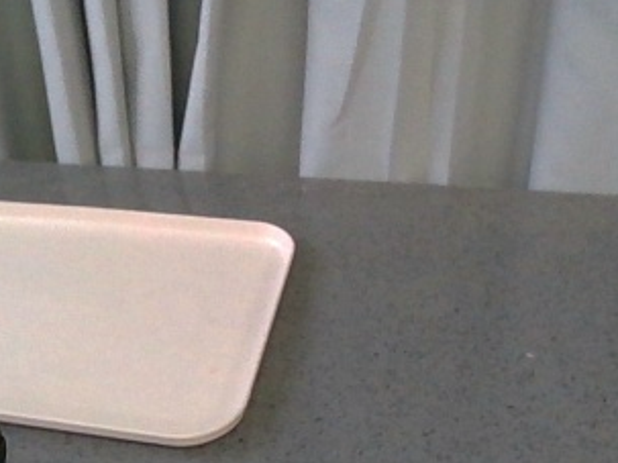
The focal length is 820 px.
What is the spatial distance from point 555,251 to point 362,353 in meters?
0.19

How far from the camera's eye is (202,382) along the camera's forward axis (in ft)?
1.53

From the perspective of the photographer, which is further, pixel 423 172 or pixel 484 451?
pixel 423 172

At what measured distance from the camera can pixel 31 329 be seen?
0.51 meters

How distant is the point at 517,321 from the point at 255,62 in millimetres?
294

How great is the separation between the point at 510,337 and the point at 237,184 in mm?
285

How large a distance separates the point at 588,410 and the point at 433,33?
294 millimetres

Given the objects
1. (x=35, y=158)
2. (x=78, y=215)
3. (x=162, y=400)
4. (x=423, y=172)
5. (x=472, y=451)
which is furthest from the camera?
(x=35, y=158)

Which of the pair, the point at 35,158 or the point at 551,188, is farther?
the point at 35,158

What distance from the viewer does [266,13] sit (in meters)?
0.63

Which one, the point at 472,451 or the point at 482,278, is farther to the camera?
the point at 482,278

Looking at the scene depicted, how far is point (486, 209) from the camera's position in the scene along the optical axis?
0.66 m

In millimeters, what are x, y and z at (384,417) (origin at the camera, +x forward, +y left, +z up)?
(443, -41, -102)

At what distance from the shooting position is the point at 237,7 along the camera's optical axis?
62.6 centimetres

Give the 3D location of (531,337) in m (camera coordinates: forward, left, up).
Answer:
(0.507, -0.138, -0.066)

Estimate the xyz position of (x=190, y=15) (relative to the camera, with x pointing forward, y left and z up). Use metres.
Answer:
(0.643, 0.093, 0.170)

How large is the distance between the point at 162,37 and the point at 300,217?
18.0 centimetres

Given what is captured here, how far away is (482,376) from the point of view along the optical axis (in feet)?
1.55

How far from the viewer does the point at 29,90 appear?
2.336 feet

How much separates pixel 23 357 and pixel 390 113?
1.072 ft

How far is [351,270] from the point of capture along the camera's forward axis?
0.57 m

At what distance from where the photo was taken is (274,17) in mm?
634

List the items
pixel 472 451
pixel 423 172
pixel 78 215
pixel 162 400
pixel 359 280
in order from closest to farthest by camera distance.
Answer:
pixel 472 451
pixel 162 400
pixel 359 280
pixel 78 215
pixel 423 172
